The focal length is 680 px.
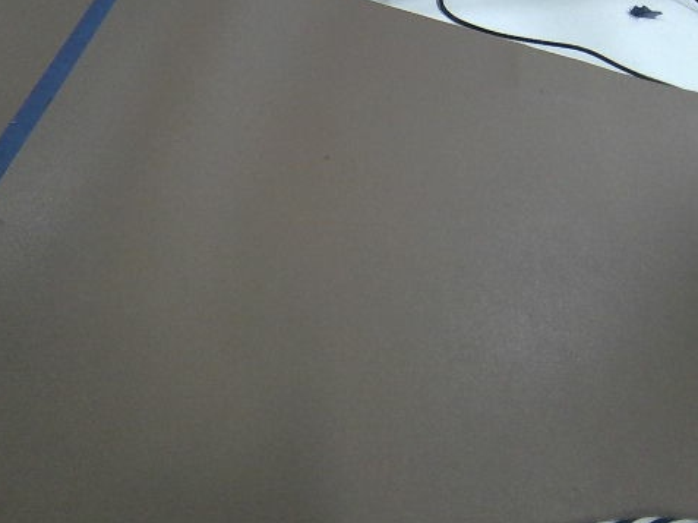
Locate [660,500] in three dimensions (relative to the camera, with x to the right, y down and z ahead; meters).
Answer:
(0.105, 0.080, 0.233)

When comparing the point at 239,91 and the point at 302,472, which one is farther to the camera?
the point at 239,91

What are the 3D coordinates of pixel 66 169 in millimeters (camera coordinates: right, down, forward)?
(-110, -36, 261)

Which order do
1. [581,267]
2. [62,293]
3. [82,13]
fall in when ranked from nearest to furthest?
[62,293]
[581,267]
[82,13]

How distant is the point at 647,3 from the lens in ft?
2.028

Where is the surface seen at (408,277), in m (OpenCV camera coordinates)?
(0.023, 0.006, 0.266)

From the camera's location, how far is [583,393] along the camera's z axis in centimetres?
25.1

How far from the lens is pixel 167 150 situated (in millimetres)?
276

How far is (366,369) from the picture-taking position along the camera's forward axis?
0.785 feet

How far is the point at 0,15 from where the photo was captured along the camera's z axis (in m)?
0.300

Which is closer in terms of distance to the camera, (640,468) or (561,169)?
(640,468)

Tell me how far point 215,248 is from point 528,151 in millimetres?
155

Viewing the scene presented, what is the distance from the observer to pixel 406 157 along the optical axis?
302 millimetres

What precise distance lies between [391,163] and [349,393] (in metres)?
0.111

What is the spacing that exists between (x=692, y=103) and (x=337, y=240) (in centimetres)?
22.2

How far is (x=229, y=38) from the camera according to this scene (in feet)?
1.052

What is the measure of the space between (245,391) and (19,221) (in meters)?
0.105

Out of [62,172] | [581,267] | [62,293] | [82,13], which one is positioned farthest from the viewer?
[82,13]

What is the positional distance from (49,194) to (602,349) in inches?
8.60

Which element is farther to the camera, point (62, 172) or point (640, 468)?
point (62, 172)

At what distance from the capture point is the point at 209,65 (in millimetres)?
309

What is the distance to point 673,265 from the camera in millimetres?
299

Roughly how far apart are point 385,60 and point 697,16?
16.72 inches
